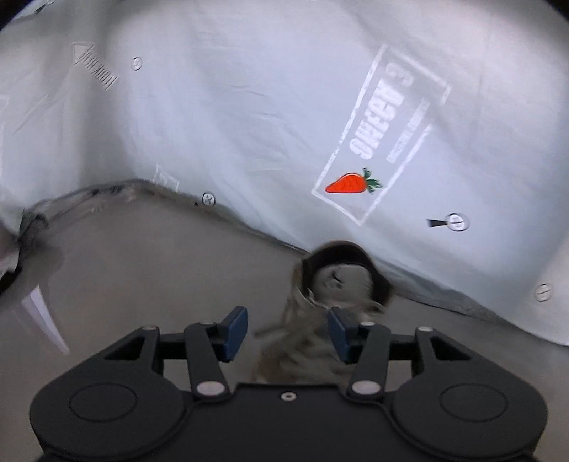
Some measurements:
Q1. Looking at this photo, what's the depth of the spot at pixel (237, 81)?
A1. 11.8 inches.

Q2. Farther one, the spot at pixel (89, 284) or the spot at pixel (349, 78)?
A2. The spot at pixel (89, 284).

Q3. From the spot at pixel (277, 81), how far is the spot at pixel (63, 252)?
A3. 16.8 inches.

